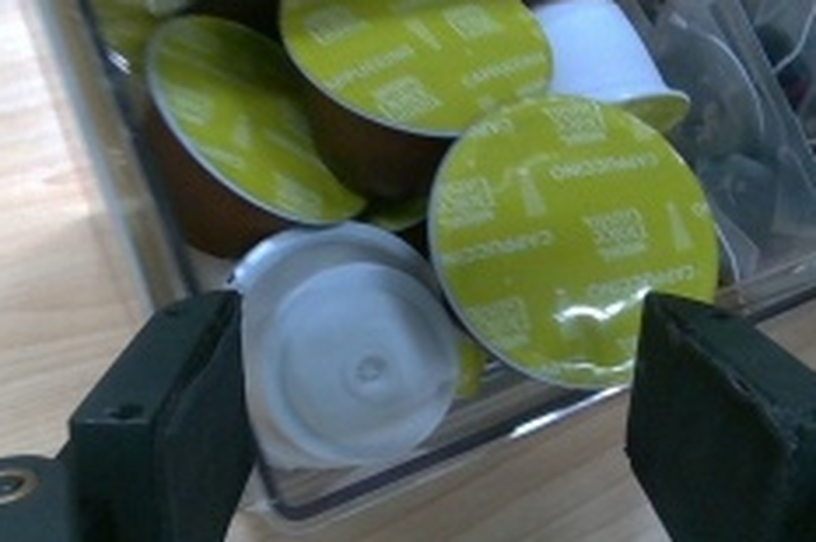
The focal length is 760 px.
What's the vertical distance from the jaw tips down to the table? 9.9 centimetres
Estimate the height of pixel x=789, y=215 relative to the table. 6.6 centimetres
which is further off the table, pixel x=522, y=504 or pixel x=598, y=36 pixel x=598, y=36
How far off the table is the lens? 18.2 centimetres
